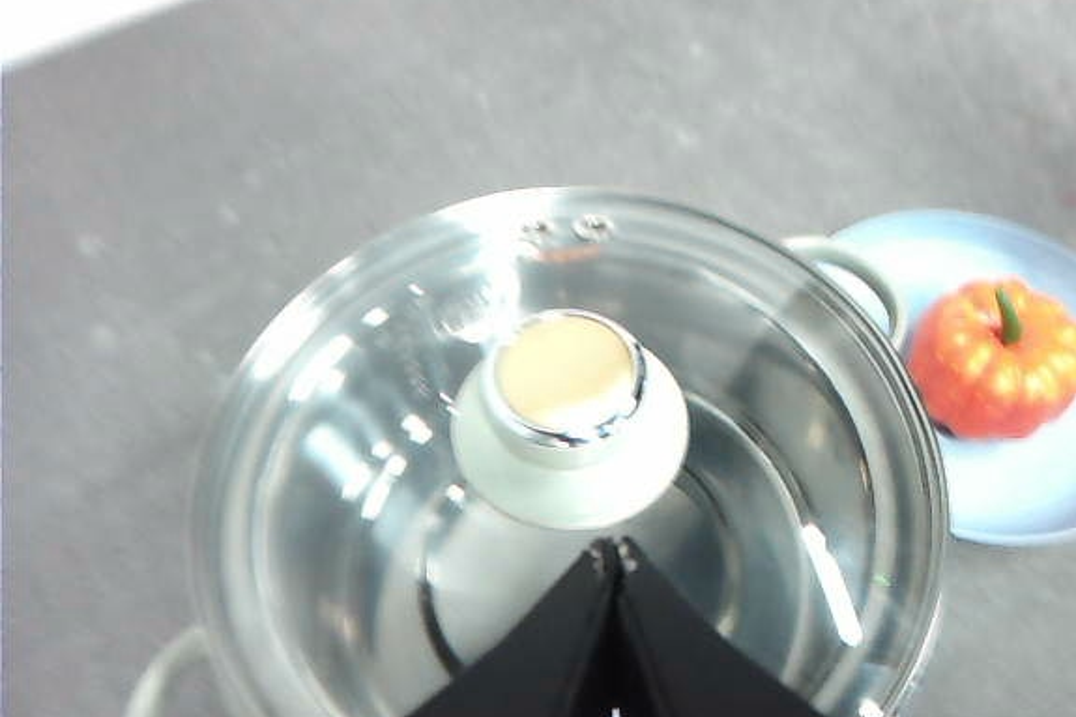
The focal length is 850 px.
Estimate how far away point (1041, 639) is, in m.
0.389
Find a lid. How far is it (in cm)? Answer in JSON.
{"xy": [367, 560], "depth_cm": 33.1}
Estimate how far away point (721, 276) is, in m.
0.331
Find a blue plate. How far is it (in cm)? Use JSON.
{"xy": [1058, 485], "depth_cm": 42.3}
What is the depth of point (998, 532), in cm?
40.6
